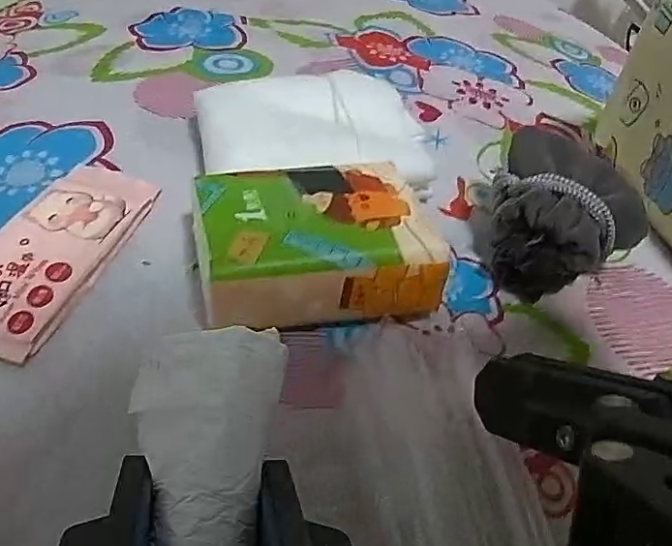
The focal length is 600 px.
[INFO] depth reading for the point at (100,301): 174 millimeters
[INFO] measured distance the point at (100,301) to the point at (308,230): 68 millimeters
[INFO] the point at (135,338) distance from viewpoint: 166 millimeters
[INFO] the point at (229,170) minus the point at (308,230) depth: 35 millimeters
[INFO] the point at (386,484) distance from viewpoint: 144 millimeters
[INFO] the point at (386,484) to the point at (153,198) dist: 131 millimeters
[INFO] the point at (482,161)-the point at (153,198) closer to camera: the point at (153,198)
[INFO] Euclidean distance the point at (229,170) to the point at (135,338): 71 millimeters
